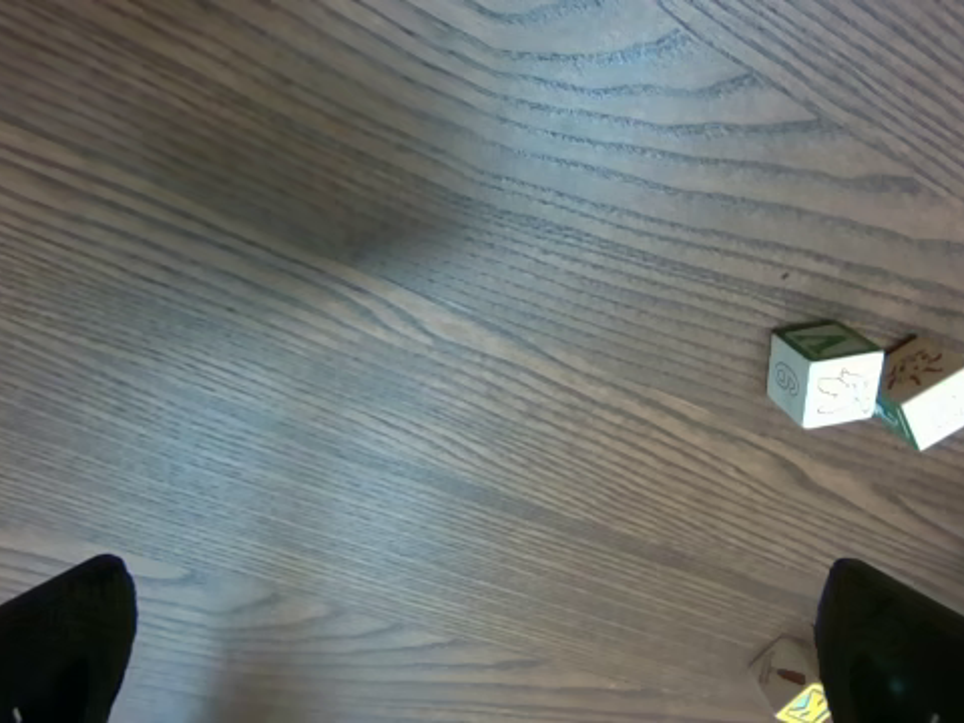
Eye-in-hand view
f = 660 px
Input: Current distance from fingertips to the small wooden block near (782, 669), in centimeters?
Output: 34.5
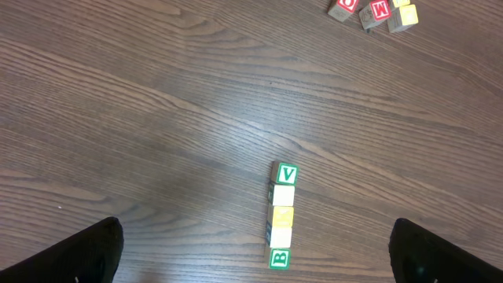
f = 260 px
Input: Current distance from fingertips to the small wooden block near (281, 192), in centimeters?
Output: 27.6
